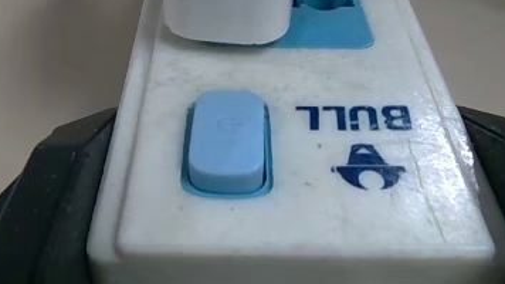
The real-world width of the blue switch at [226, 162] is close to 1 cm.
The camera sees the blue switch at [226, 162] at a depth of 8 cm.
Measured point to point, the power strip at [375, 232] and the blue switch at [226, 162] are 2 cm apart.
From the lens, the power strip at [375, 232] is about 8 cm away.
